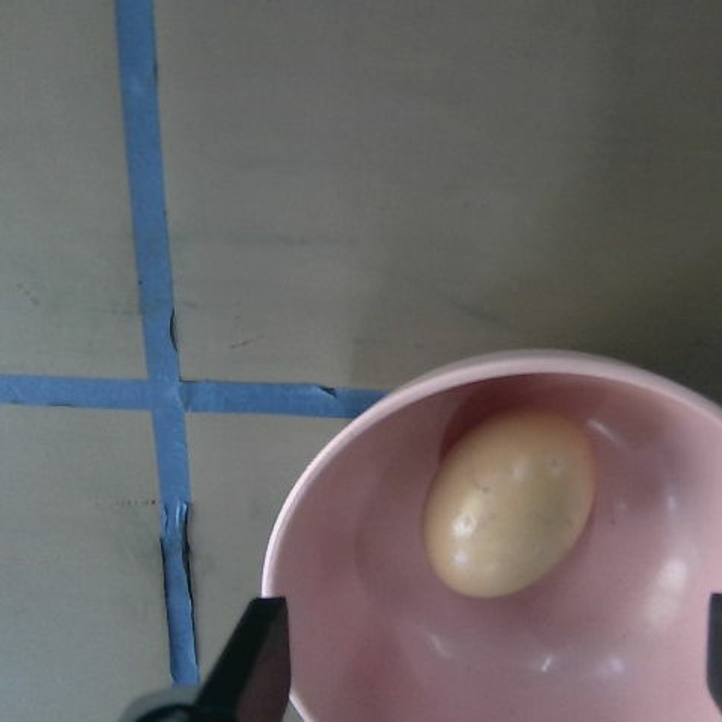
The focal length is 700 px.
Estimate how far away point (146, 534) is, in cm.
23.1
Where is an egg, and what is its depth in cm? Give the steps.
Position in the image: (507, 507)
Endpoints: (464, 593), (554, 412)
Size in the image = sqrt((554 - 464)^2 + (593 - 412)^2) = 202 px
Physical size ≈ 5.6 cm
Distance = focal length * physical size / size in the image = 700 * 5.6 / 202 = 19.4 cm
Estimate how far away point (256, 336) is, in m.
0.208
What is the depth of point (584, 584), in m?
0.218
